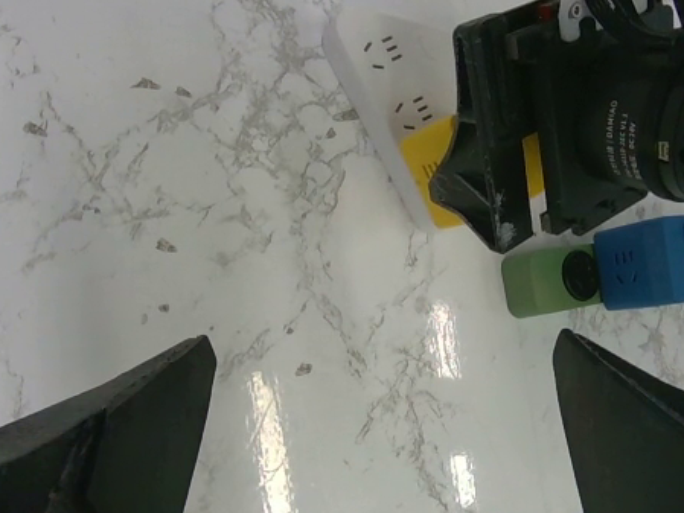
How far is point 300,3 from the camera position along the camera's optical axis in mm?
394

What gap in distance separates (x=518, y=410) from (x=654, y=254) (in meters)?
0.141

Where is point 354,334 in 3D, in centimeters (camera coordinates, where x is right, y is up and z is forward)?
(0.8, -4.8, 37.0)

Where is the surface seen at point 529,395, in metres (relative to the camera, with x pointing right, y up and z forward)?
(0.136, -0.100, 0.419)

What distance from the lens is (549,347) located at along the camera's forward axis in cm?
43.4

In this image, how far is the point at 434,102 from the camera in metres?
0.381

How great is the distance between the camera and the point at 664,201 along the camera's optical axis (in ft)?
1.710

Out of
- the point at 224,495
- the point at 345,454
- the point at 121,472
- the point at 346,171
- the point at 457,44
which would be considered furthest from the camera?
the point at 346,171

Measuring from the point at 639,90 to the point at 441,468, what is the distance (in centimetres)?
26.6

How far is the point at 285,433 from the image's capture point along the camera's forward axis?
34.1 centimetres

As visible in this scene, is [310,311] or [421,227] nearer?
[310,311]

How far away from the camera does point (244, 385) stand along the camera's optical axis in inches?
13.24

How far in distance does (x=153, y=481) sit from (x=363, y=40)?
1.040ft

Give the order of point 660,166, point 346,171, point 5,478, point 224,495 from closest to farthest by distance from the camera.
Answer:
point 5,478 → point 660,166 → point 224,495 → point 346,171

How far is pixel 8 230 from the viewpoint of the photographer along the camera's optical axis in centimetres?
30.2

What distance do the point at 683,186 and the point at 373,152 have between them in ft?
0.740

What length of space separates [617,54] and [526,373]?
261 millimetres

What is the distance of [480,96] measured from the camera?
0.234 metres

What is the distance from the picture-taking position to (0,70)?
313 mm

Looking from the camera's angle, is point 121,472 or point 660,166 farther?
point 660,166

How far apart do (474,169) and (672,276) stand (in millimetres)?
183

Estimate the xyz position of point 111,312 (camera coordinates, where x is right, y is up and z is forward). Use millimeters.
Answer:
(-117, -29, 315)

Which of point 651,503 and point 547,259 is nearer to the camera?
point 651,503
